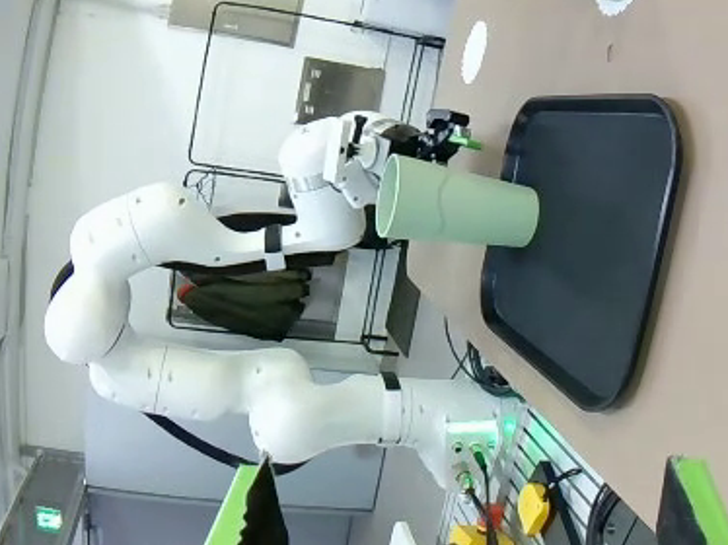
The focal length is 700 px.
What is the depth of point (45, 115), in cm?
369.7
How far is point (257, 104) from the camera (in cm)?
408.9
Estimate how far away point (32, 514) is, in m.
4.000
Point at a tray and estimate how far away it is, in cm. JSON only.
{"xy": [569, 298], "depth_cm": 65.3}
